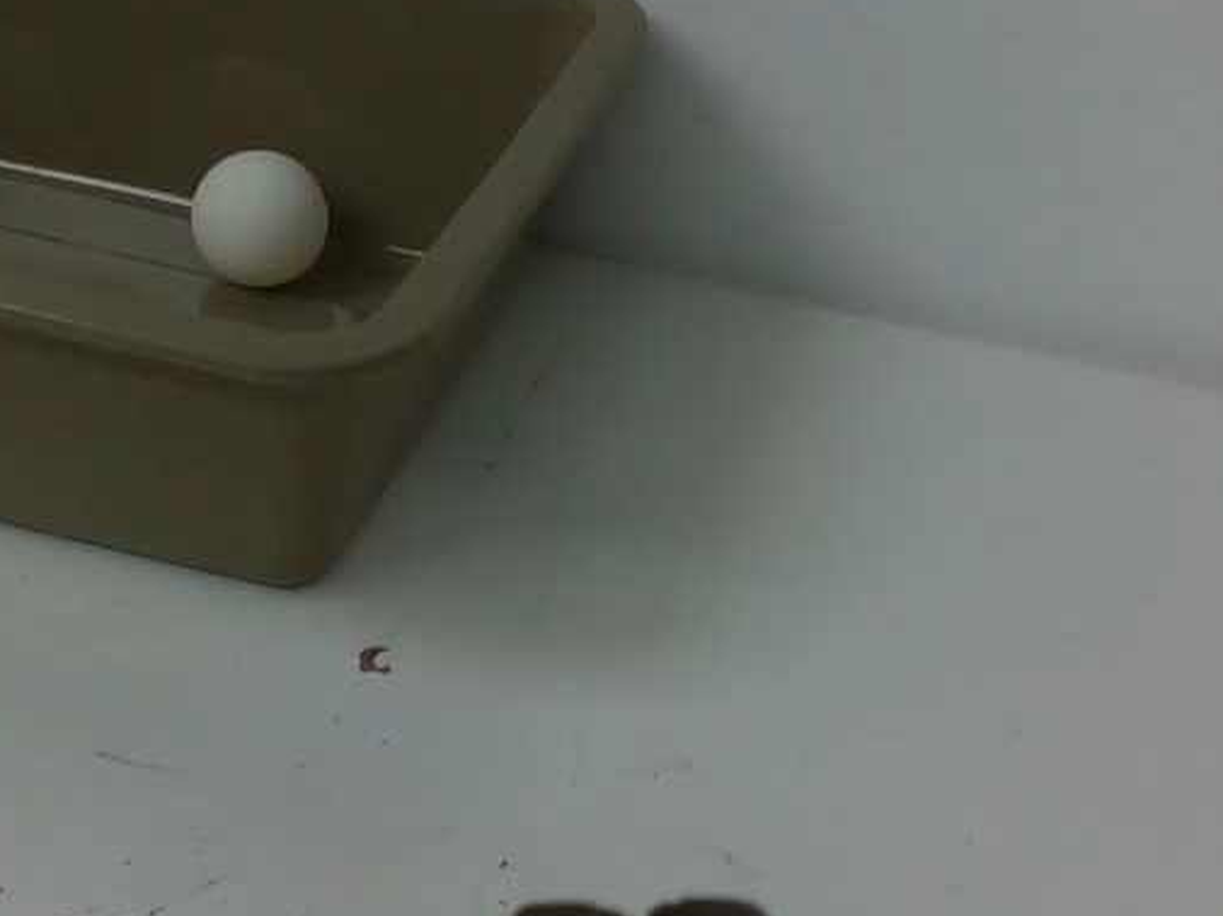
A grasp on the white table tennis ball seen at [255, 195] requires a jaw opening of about 3.9 centimetres.
